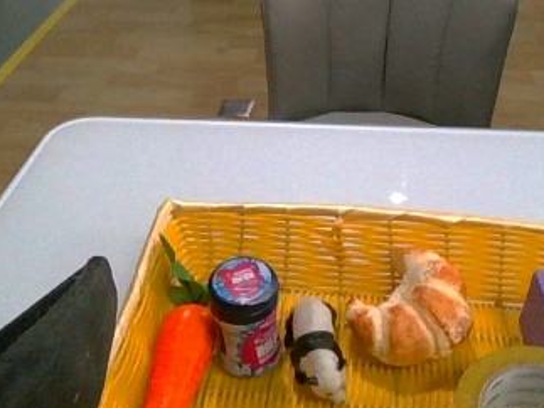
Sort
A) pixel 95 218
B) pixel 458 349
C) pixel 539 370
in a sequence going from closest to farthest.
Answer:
pixel 539 370, pixel 458 349, pixel 95 218

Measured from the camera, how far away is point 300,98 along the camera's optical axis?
3.977 ft

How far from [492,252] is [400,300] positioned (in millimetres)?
99

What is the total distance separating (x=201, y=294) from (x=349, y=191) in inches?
10.12

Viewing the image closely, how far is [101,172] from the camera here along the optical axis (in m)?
0.75

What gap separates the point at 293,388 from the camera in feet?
1.60

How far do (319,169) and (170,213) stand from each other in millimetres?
241

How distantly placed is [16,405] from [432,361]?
462mm

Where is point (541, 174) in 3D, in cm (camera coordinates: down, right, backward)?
(-3.2, 29.6, -71.9)

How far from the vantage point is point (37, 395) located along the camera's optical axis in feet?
0.27

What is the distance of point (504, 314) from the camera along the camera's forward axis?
0.54 meters

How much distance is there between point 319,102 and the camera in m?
1.23

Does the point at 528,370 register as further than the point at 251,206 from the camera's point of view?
No

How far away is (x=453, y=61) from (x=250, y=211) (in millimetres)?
669

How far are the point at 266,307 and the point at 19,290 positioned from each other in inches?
10.25

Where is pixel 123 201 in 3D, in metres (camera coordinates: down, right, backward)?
(-0.004, -0.151, -0.706)

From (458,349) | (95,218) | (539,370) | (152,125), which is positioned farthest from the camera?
(152,125)

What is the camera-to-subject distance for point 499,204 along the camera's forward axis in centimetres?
67.2

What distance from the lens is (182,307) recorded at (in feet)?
1.63

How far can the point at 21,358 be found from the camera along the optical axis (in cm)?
8.0

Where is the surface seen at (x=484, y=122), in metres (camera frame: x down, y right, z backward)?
(-0.139, 0.361, -1.116)

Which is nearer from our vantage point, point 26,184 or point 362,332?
point 362,332
